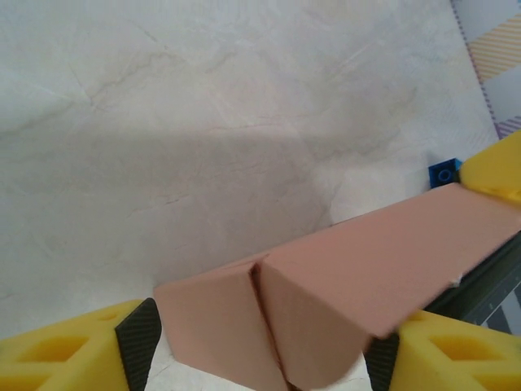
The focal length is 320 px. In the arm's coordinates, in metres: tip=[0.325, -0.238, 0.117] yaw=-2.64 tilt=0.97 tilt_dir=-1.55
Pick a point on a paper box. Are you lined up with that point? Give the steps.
Paper box: at (350, 285)
Going straight down, the gripper lands at: (258, 317)
Gap right in the picture ≈ 0.012 m
Gap up in the picture ≈ 0.007 m
Picture right, in the arm's axes = (cos(yaw), sin(yaw)) = (cos(-2.64), sin(-2.64)) = (-0.877, -0.481)
Picture up, in the arm's axes = (-sin(yaw), cos(yaw)) = (0.481, -0.877)
Move = gap right × picture right + gap up × picture up = 0.012 × (-0.877, -0.481) + 0.007 × (0.481, -0.877) = (-0.007, -0.012) m
Target = tip + move = (0.325, -0.238) + (-0.007, -0.012) = (0.318, -0.250) m
Distance to move = √((-0.007)² + (-0.012)²) = 0.014 m
Lined up (within 0.02 m)? 0.014 < 0.02, so yes
